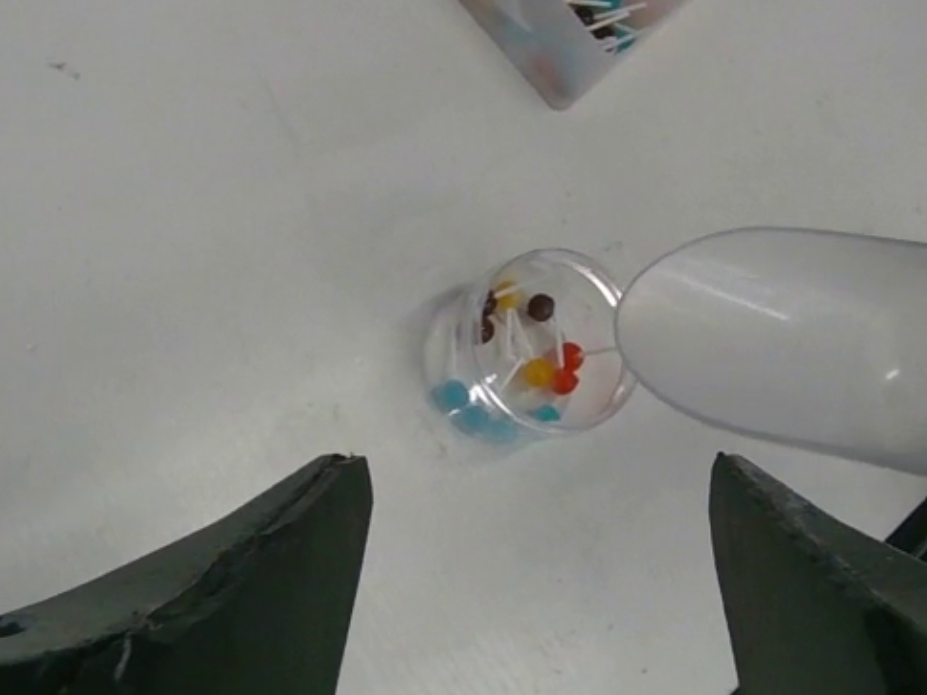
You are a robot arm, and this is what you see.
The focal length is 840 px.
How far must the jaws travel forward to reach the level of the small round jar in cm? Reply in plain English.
16.1 cm.

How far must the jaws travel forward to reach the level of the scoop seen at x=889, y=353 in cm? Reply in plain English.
4.7 cm.

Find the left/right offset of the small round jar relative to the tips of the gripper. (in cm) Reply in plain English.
0.6 cm to the left, approximately.

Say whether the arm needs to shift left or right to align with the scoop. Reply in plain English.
right

